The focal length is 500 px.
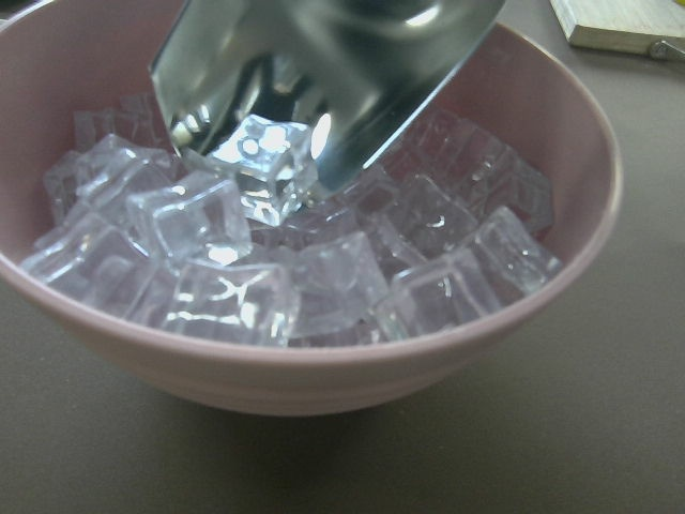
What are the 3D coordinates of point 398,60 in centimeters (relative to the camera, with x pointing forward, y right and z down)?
(16.5, 1.8, -6.6)

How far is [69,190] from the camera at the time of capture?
166mm

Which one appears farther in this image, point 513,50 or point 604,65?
point 604,65

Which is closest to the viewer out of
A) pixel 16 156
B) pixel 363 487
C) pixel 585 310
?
pixel 16 156

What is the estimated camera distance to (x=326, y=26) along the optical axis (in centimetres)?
16.6

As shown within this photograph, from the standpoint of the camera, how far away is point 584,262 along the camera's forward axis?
0.122 metres

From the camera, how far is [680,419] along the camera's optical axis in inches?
8.08

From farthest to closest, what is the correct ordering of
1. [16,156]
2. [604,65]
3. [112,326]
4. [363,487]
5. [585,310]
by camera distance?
1. [604,65]
2. [585,310]
3. [363,487]
4. [16,156]
5. [112,326]

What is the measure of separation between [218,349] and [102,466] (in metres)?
0.118

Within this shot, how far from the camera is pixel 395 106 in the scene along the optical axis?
6.68 inches

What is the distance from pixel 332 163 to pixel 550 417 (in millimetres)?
134

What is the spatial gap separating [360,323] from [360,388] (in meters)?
0.034

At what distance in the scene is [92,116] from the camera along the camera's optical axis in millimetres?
186

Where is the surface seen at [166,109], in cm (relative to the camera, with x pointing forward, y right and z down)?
(18.2, -6.4, -5.5)

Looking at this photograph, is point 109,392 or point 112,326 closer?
point 112,326

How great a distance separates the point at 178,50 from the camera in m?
0.178

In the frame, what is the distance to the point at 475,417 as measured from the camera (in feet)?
0.656

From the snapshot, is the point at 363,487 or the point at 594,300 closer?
the point at 363,487

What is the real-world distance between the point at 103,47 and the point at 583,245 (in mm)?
181

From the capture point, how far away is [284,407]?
0.414ft

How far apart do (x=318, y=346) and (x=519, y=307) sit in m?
0.060

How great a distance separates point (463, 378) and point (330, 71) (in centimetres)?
13.3

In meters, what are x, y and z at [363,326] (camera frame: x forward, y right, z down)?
(0.146, 0.006, 0.019)
